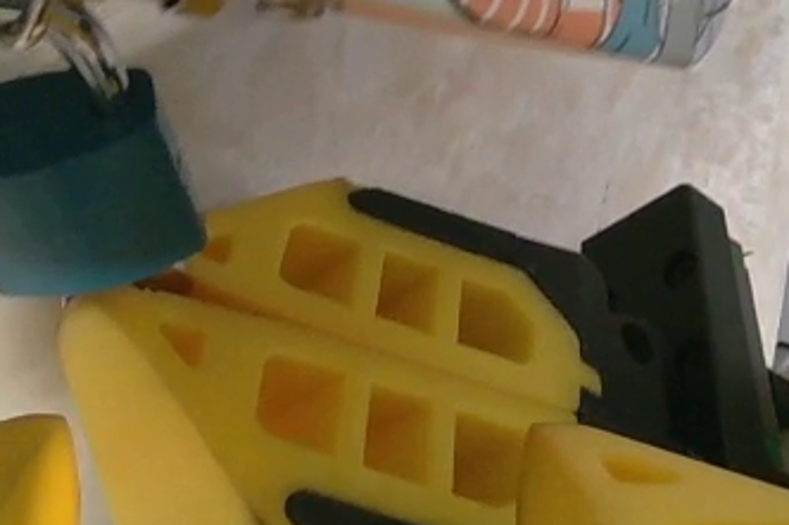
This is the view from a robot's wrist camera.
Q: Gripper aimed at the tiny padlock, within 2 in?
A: yes
